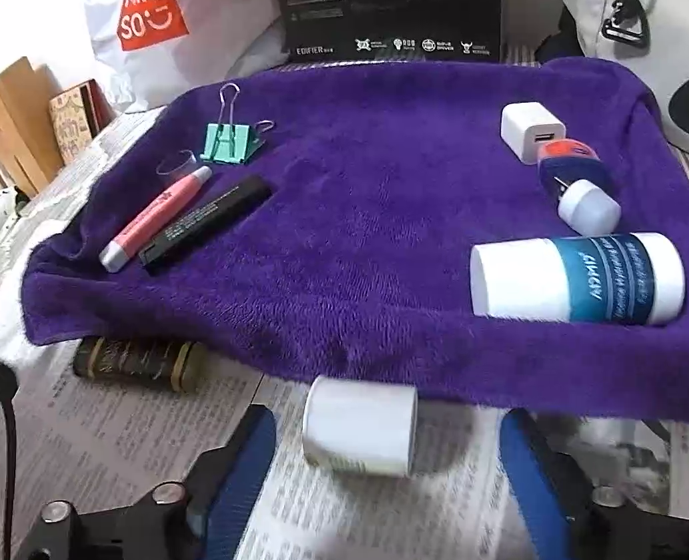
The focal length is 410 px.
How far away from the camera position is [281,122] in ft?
0.926

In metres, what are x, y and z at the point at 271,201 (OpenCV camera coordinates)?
(-0.041, -0.043, 0.221)

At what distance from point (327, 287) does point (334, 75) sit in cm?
17.3

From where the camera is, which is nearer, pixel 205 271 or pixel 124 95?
pixel 205 271

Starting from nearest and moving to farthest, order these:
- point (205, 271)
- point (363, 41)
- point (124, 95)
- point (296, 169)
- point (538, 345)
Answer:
point (538, 345) < point (205, 271) < point (296, 169) < point (363, 41) < point (124, 95)

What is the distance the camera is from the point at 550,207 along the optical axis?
180 mm

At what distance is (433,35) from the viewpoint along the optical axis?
316mm

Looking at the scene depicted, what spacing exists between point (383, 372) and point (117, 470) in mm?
119

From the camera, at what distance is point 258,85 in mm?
282

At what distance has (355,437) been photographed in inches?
4.26

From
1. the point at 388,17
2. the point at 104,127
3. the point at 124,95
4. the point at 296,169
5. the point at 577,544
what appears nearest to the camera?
the point at 577,544

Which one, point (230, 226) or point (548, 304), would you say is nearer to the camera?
point (548, 304)

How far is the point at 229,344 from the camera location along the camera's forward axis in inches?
5.59

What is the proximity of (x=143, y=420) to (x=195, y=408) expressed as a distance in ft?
0.088

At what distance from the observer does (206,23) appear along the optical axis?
314 millimetres

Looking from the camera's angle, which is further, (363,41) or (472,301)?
(363,41)

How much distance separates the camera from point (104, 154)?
1.178 ft

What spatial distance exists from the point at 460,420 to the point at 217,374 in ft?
0.322

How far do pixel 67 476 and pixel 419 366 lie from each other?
162 millimetres

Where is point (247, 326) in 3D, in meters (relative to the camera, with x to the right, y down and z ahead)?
(-0.032, 0.015, 0.132)

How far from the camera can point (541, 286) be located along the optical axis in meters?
0.114

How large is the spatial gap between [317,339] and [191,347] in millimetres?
67

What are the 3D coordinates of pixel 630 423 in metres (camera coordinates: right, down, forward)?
(0.100, 0.050, 0.112)
